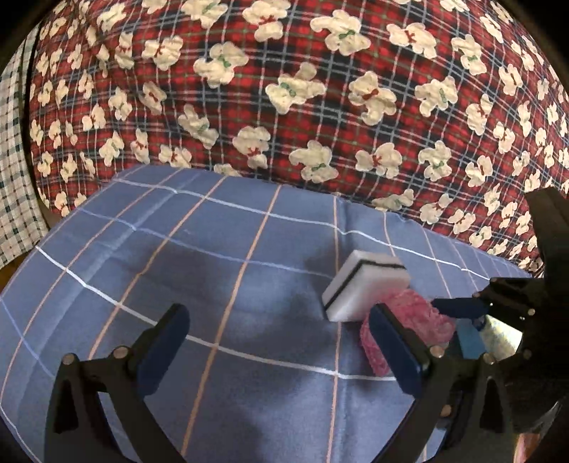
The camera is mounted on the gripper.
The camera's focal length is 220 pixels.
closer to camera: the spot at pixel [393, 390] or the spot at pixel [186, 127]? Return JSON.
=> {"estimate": "spot at pixel [393, 390]"}
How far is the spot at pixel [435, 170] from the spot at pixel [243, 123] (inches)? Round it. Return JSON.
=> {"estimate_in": 12}
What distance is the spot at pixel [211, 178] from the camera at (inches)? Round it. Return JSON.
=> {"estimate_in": 13}
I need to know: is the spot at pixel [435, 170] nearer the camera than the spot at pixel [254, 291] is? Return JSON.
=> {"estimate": false}
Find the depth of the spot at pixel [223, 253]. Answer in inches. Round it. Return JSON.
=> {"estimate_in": 8}
